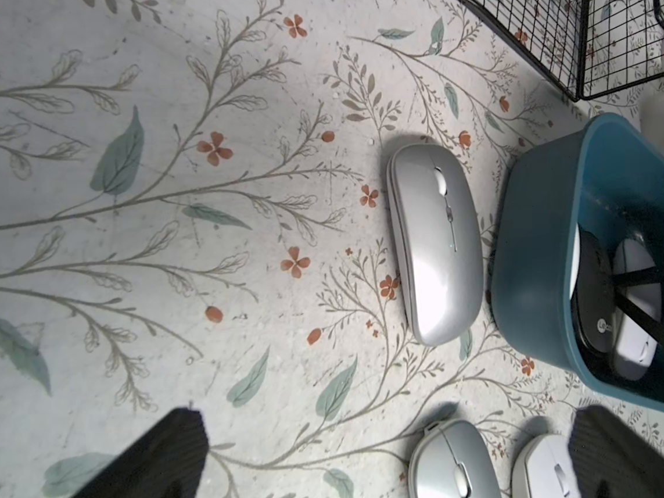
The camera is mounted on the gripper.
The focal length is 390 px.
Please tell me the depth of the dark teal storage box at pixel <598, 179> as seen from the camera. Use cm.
32.3 cm
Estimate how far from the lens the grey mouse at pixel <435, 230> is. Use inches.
8.5 in
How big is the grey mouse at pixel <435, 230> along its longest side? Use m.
0.108 m
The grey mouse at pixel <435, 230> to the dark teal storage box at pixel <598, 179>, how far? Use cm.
18.6 cm
